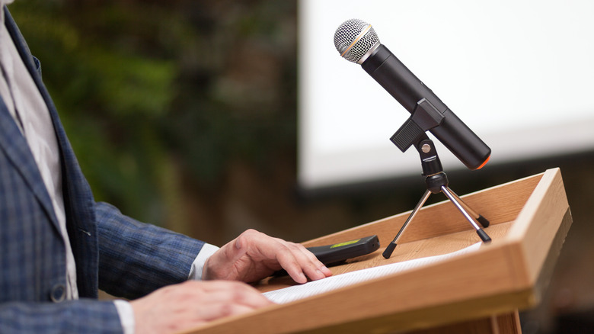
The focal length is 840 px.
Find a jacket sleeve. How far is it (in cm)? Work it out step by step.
Position in the image: (139, 255)
Opposite edges: (98, 242), (190, 269)
Size in the image = sqrt((190 - 98)**2 + (269 - 242)**2) = 96 px
True size ~ 13.6 cm
Depth = focal length * true size / size in the image = 840 * 13.6 / 96 = 119.0 cm
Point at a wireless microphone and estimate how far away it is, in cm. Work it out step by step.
Position in the image: (409, 94)
Opposite edges: (340, 25), (482, 165)
Size in the image = sqrt((482 - 340)**2 + (165 - 25)**2) = 199 px
True size ~ 24.8 cm
Depth = focal length * true size / size in the image = 840 * 24.8 / 199 = 104.7 cm
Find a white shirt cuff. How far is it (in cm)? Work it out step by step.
Position in the image: (201, 261)
Opposite edges: (190, 279), (211, 245)
Size in the image = sqrt((211 - 190)**2 + (279 - 245)**2) = 40 px
True size ~ 5.6 cm
Depth = focal length * true size / size in the image = 840 * 5.6 / 40 = 117.6 cm
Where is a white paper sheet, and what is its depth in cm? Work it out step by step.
Position in the image: (356, 277)
Opposite edges: (264, 296), (479, 247)
Size in the image = sqrt((479 - 264)**2 + (296 - 247)**2) = 221 px
True size ~ 24.7 cm
Depth = focal length * true size / size in the image = 840 * 24.7 / 221 = 93.9 cm
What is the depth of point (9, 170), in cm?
89.9
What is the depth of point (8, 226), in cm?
89.0
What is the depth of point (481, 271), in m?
0.733
